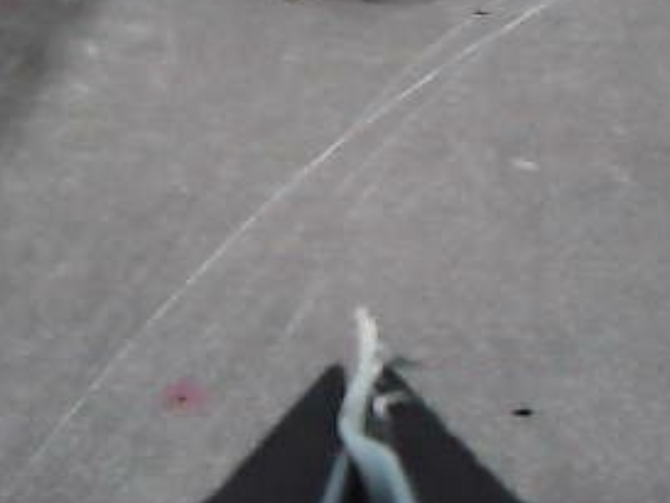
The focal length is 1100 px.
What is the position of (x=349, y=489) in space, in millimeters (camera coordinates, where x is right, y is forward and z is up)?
(1, 110, -23)

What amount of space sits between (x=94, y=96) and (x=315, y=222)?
11.9 cm

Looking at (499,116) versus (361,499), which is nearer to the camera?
(361,499)

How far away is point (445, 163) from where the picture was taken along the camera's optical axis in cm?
38.4

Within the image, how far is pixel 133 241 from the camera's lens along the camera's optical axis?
34.8cm

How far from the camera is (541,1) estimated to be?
0.488 m

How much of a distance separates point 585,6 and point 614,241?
17.7 cm

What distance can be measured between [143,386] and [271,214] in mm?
83

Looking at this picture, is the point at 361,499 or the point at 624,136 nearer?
the point at 361,499

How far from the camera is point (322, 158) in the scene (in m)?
0.387

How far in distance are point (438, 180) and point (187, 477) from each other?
146 mm

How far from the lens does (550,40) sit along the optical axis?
1.504 feet

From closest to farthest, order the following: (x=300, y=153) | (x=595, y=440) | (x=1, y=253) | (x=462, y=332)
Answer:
(x=595, y=440) → (x=462, y=332) → (x=1, y=253) → (x=300, y=153)

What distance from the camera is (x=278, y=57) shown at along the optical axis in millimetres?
448

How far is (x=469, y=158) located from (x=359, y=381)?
0.887 feet

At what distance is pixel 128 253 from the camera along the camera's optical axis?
0.344 meters

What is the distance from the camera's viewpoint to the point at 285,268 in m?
0.338

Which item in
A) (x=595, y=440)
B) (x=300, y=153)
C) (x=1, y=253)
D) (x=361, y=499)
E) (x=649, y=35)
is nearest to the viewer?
(x=361, y=499)

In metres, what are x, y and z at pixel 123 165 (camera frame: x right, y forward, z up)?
(-0.073, 0.384, 0.030)

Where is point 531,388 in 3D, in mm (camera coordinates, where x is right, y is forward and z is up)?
(52, 296, -36)

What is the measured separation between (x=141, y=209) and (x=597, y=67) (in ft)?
0.637

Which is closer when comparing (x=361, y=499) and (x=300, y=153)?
(x=361, y=499)

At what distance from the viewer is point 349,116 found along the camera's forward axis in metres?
0.409
